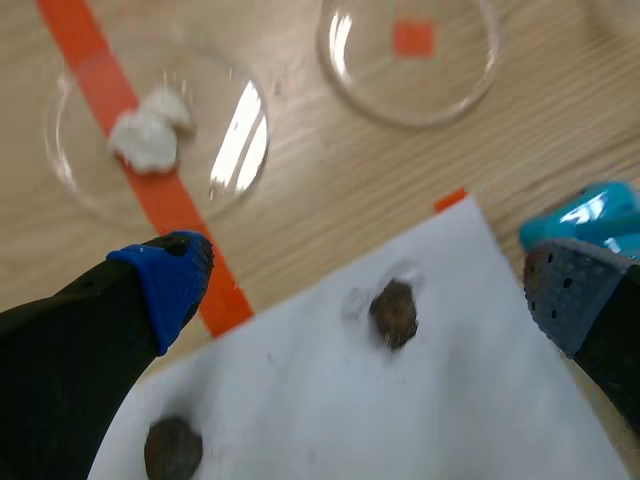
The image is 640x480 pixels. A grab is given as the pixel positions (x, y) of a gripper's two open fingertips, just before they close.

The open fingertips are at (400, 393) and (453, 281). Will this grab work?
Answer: No

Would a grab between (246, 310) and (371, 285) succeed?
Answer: No

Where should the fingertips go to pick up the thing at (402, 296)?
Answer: [[345, 316], [428, 315]]

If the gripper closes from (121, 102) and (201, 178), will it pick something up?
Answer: Yes

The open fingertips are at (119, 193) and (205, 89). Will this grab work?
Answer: Yes

